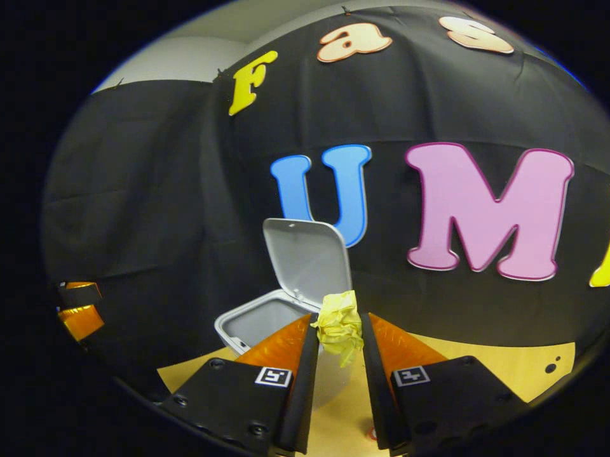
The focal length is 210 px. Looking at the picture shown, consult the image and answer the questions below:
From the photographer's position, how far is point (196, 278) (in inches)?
33.19

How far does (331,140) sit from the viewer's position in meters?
0.546

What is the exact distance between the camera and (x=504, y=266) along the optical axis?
0.291 metres

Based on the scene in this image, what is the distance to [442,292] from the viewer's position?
0.431 m

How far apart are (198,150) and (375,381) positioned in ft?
3.008

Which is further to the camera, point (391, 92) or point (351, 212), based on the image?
point (351, 212)

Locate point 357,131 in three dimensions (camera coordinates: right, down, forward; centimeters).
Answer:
(13.3, -30.0, 48.5)

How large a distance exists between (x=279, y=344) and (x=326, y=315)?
0.041 metres

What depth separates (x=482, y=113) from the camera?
242 mm

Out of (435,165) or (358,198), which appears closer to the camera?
(435,165)

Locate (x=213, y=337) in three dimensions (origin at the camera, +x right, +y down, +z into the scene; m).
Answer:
(-0.475, 0.603, 0.811)

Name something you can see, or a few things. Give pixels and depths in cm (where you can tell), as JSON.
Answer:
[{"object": "crumpled paper", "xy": [340, 327], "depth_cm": 11.4}, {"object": "bin", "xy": [254, 327]}, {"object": "desk", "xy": [495, 362]}]

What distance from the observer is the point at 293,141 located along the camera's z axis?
609 mm

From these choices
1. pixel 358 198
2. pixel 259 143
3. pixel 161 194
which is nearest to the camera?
pixel 358 198

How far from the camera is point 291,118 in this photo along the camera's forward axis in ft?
1.936

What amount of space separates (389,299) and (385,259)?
15.7 cm

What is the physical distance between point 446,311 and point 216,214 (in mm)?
871

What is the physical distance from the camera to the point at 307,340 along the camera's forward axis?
0.098m
